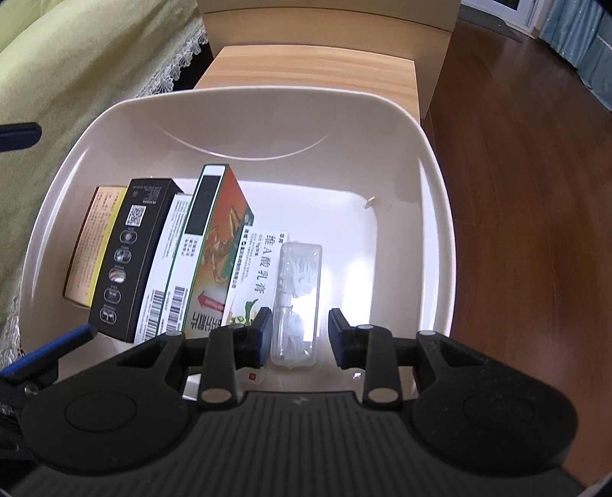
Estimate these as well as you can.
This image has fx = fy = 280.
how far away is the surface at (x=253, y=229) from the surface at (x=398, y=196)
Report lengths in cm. 11.8cm
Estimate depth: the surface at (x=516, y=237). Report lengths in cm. 45.0cm
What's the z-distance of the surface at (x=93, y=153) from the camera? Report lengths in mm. 198mm
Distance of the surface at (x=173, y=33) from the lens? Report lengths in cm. 45.0cm
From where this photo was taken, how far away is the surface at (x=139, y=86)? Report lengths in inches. 16.7in
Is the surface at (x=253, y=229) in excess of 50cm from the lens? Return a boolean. false
